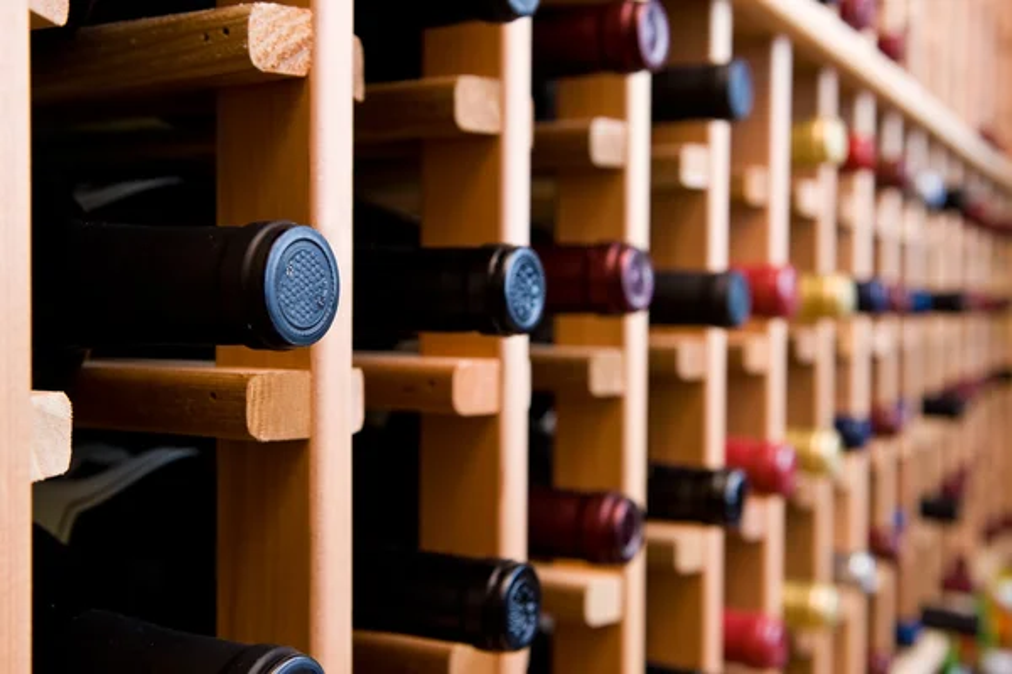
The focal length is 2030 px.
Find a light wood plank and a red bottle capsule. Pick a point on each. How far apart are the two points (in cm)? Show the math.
Light wood plank: pixel (430, 383), depth ≈ 73.8 cm
Red bottle capsule: pixel (596, 278), depth ≈ 79.1 cm
Offset across the image ≈ 7.4 cm
Depth offset = 79.1 - 73.8 = 5.3 cm
Distance = sqrt(offset across the image^2 + depth offset^2) = sqrt(7.4^2 + 5.3^2) = 9.1 cm
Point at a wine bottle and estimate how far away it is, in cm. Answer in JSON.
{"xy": [447, 599], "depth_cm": 70.9}
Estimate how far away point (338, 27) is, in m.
0.654
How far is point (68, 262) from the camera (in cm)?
62.3
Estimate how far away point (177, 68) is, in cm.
64.6
